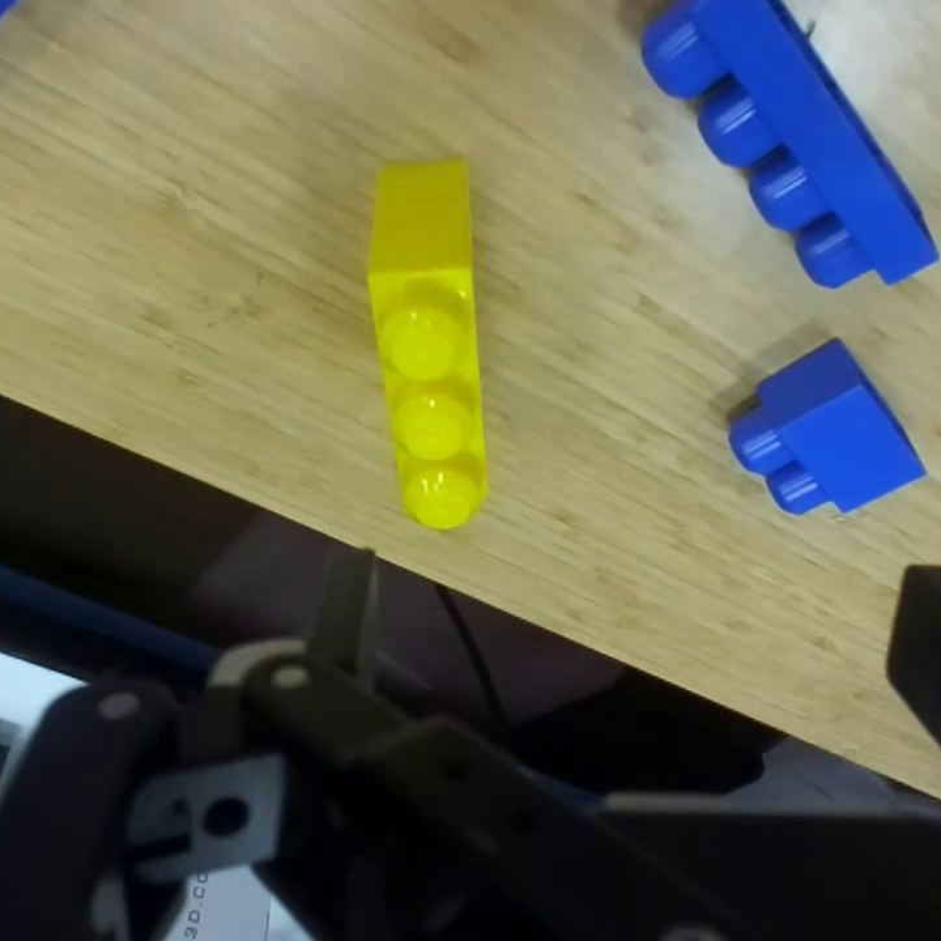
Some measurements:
If you measured straight from the tall yellow block located at (429, 348) to the slim blue block located at (795, 145) with a ruler, what would you get?
A: 47cm
B: 13cm
C: 25cm

B

Would the small blue block located at (835, 424) go between two walls 4cm apart?
A: No
B: Yes

A

Work out which of the small blue block located at (835, 424) and the slim blue block located at (795, 145) is closer to the camera.
A: the small blue block
B: the slim blue block

B

How far does the camera sit from the tall yellow block located at (429, 348)?
A: 18cm
B: 43cm
C: 11cm
D: 28cm

D

